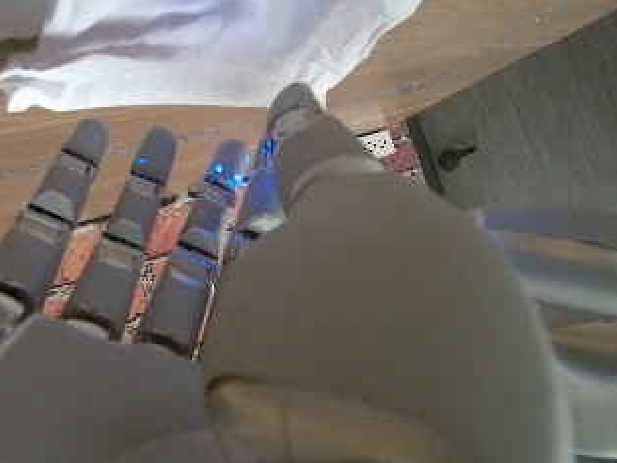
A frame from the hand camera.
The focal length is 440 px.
[request] Estimate the depth separation of the point at x=493, y=129 relative to the point at x=40, y=266. (in mm) Number only.
[reply] 1862
[request] Please report the distance between the lens and the point at x=352, y=88. (in mm) Number only.
[reply] 465
[request] Give the range difference of the point at x=447, y=76 relative to the point at x=584, y=287. (in mm) Number only.
[reply] 452
